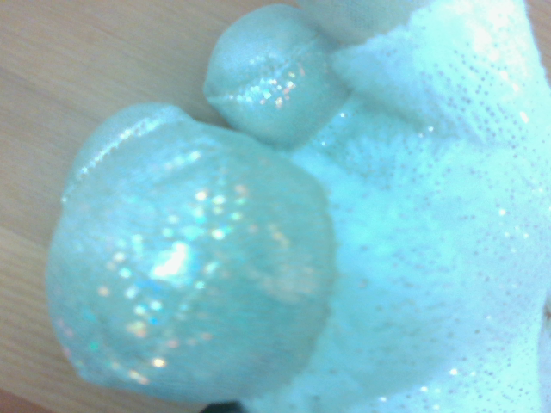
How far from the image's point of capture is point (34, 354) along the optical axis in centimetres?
16.8

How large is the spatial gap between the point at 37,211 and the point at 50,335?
0.131 ft

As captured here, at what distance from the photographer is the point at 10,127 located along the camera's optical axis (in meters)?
0.17

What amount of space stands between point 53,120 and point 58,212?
0.097ft

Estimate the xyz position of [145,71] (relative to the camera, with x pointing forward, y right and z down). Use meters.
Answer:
(0.173, -0.043, -0.043)

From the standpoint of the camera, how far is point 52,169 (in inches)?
6.63

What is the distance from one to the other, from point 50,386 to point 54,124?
0.08 m

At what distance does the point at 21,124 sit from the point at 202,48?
0.06m

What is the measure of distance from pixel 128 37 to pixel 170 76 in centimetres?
1.8

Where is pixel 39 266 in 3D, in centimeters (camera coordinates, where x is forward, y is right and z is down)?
(16.8, -7.6, 2.1)

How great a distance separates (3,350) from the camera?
0.550 ft

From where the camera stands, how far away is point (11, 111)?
169mm

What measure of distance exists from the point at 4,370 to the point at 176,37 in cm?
12.1

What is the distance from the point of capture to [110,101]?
0.17m

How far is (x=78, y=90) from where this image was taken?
0.17 m

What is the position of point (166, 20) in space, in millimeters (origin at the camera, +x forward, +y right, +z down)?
(174, -36, -60)

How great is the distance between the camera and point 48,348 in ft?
0.55

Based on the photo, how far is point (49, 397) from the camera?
0.17 meters
